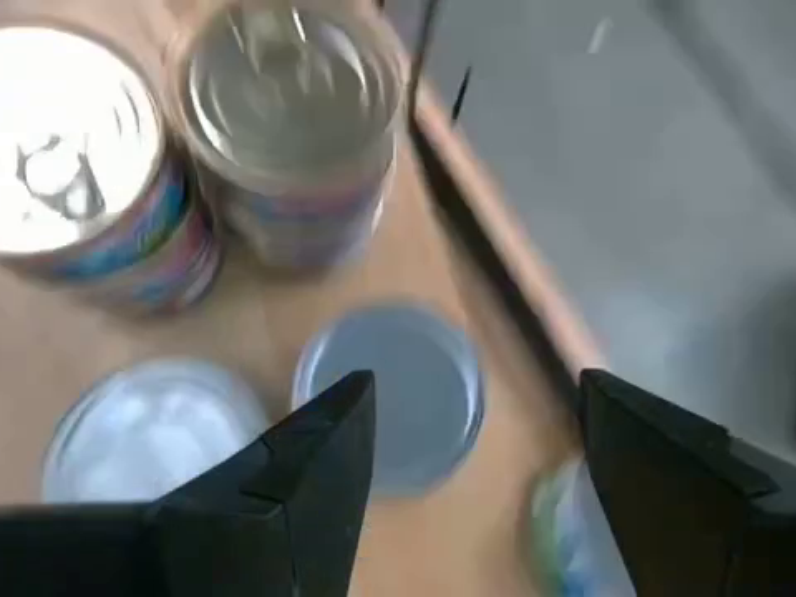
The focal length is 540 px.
the silver-lidded tin at [289, 75] along-axis offset from the gripper tips = 4.9 inches
the silver tin at [393, 339] along-axis offset from the gripper tips = 4.1 inches
the silver tin at [393, 339] left-right relation to gripper = left
the silver-lidded tin at [289, 75] L/R of the gripper = left
Image up/down needed from the gripper axis for the silver-lidded tin at [289, 75] = up
